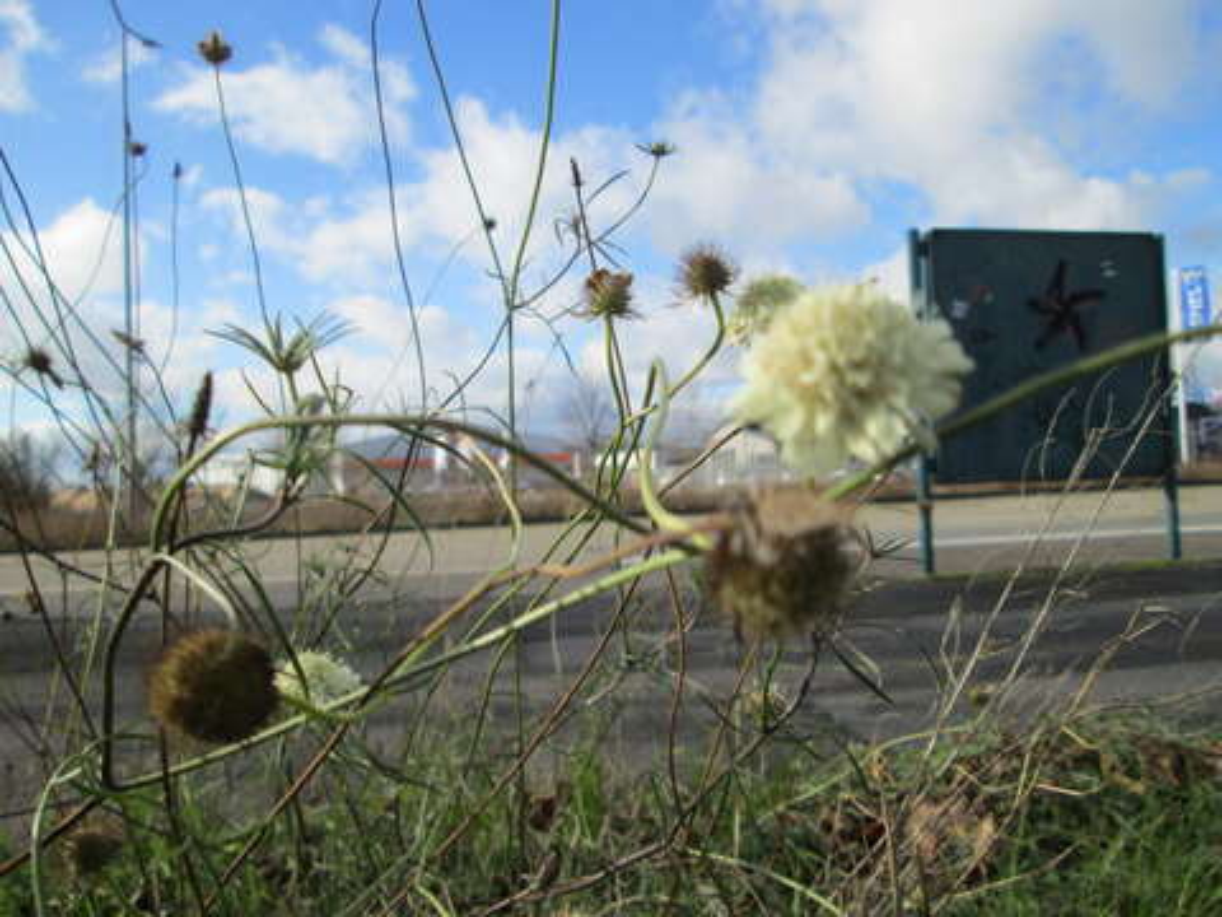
Give me the depth of the cream flower head seen at (849, 378).

19.8 centimetres

Measure the cream flower head seen at (849, 378) to the spiky seed pod seen at (785, 564), straight line.

3.3 centimetres

Taking depth into account, what's the distance between the spot at (838, 329) and the spot at (762, 406)?

1.8 centimetres

